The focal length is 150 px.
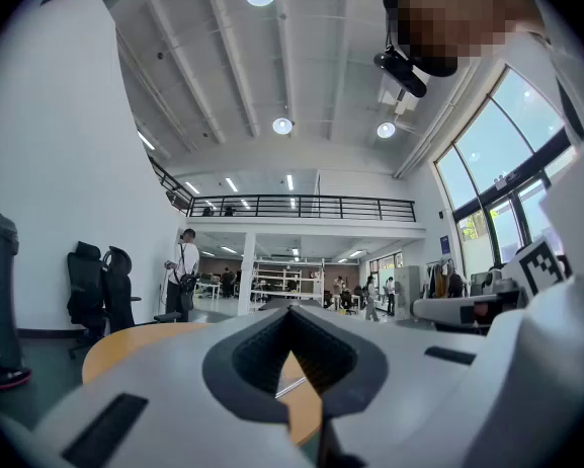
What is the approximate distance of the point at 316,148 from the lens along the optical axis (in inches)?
205.84

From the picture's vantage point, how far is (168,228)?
2.44 metres

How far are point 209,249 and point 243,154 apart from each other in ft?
15.08

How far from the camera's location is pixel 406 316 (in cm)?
412.6

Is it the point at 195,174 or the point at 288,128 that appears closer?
the point at 288,128

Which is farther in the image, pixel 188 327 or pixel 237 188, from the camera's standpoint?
pixel 237 188

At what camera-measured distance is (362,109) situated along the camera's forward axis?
381.4 cm

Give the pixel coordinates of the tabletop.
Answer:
[138,341]

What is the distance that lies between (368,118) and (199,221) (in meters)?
6.57

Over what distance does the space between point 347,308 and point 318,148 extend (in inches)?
267.57

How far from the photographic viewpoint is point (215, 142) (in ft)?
16.86

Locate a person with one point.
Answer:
(182, 270)

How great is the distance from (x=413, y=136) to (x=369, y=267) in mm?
5834

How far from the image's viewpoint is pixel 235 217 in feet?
14.57

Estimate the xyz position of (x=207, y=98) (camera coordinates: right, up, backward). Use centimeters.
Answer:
(-269.0, 434.5, -351.9)

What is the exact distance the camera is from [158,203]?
2120mm

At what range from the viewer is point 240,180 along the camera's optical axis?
6.42 meters

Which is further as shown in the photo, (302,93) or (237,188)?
(237,188)

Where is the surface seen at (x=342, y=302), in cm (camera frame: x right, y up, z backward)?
(227.1, -307.6, -636.2)
